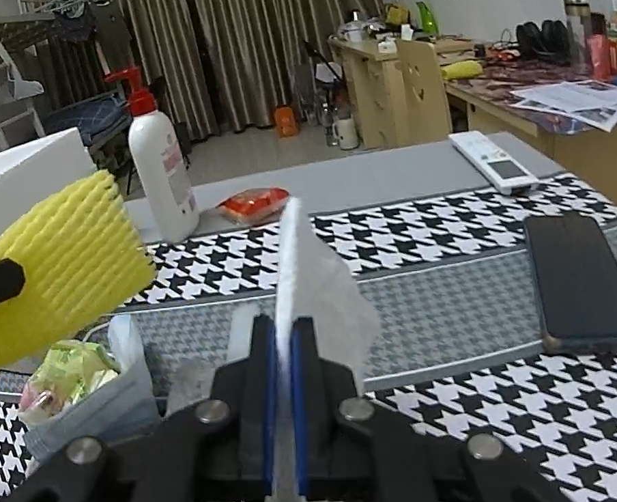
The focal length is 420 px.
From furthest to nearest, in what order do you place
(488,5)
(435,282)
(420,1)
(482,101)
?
(420,1), (488,5), (482,101), (435,282)

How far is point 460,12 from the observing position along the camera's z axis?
6.020 feet

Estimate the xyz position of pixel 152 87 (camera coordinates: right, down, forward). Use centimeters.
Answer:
(-107.5, -112.3, 260.2)

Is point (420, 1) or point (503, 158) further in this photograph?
point (420, 1)

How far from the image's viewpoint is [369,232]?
0.40 metres

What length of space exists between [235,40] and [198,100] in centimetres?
66.2

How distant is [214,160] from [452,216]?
295.2 cm

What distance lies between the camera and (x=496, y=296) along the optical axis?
0.29 metres

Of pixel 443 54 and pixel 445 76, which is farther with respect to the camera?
pixel 443 54

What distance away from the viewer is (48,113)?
10.781ft

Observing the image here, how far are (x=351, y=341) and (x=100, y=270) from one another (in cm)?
13.1

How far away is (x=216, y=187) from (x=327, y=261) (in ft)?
1.50

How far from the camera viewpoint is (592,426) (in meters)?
0.18

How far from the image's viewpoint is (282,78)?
3.57m

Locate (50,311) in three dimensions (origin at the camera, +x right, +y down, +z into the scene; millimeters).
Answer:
(-125, 32, 175)

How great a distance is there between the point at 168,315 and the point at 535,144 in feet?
2.06

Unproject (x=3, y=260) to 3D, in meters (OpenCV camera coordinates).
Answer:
(-0.138, 0.007, 0.154)

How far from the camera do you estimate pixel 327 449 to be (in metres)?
0.07

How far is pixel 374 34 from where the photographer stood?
2540mm

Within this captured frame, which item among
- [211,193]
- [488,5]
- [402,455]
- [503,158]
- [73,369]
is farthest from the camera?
[488,5]

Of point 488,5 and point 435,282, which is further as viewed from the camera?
point 488,5

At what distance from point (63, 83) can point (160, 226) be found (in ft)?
13.07

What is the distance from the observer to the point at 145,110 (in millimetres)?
393
